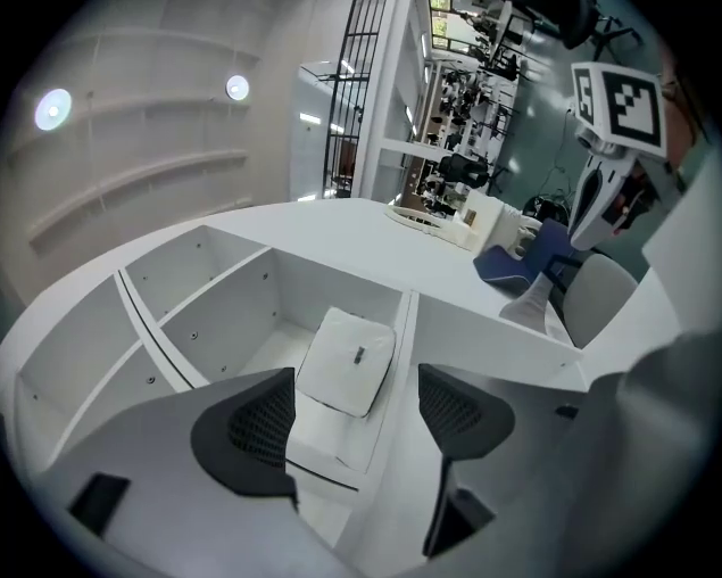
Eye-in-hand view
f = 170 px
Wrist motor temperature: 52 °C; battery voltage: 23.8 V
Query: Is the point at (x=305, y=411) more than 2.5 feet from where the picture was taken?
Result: No
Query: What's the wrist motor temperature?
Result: 52 °C
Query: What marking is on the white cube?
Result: It has black and white square fiducial markers on its faces.
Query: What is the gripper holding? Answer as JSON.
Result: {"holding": null}
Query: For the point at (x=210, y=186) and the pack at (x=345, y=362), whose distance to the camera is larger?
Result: The point at (x=210, y=186)
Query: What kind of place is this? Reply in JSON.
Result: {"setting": "large indoor room like an office or lab"}
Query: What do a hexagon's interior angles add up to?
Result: The interior angles of a hexagon add up to 720 degrees.
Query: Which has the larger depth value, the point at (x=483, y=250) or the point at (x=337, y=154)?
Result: The point at (x=337, y=154)
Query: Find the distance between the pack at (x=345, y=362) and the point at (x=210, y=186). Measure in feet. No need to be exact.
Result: 17 feet
